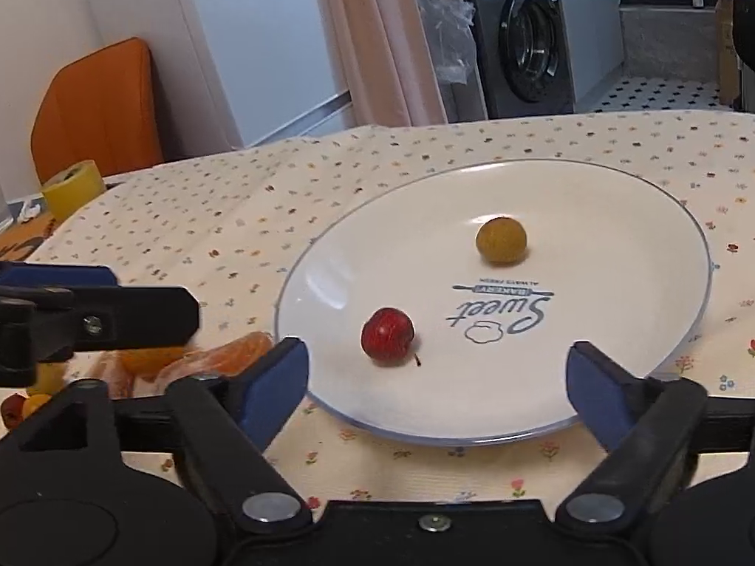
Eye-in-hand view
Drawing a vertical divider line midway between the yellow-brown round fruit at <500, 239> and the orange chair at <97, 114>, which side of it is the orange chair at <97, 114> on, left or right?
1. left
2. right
1
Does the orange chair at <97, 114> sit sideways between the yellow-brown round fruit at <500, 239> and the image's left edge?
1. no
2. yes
2
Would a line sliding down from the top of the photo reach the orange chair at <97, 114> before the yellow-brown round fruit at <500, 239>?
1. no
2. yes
2
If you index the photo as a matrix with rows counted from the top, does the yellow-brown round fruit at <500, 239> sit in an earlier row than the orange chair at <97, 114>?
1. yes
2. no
2
